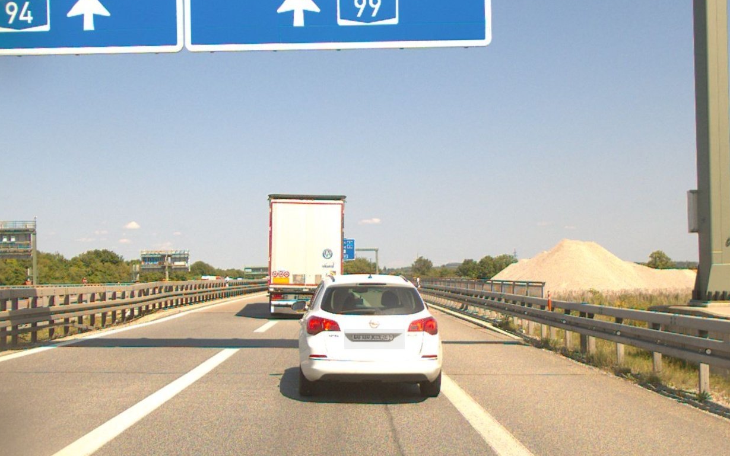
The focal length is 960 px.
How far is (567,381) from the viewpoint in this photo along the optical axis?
13.4 metres

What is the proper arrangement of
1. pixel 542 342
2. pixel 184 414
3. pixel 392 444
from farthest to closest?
pixel 542 342, pixel 184 414, pixel 392 444

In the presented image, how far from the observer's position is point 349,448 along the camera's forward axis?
828 cm

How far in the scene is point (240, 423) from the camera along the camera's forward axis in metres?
9.50

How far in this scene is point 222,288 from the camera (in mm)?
54038

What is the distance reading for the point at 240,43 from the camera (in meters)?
16.7

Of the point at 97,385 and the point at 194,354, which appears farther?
the point at 194,354

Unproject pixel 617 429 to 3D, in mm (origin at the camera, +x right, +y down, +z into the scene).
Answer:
(2449, 1859, 9311)

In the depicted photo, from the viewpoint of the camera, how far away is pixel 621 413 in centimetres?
1043

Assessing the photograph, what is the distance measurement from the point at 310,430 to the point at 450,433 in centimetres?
133

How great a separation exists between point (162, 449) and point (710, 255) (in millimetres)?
11928

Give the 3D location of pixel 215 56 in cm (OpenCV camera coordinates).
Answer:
(-261, -285, 1676)

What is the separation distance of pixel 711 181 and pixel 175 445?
1188 centimetres

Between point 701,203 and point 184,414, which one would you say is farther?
point 701,203

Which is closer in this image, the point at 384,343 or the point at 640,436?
the point at 640,436

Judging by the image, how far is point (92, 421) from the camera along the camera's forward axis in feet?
31.6

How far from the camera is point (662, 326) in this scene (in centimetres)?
1514

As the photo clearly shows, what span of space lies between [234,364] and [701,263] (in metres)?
8.56

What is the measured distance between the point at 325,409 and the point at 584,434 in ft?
9.77

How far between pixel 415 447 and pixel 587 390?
4.89 metres

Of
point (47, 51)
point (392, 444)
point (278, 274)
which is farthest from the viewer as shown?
point (278, 274)

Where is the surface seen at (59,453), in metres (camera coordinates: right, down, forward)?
(-2.56, 1.80, 7.89)

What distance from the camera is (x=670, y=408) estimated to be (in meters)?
10.7
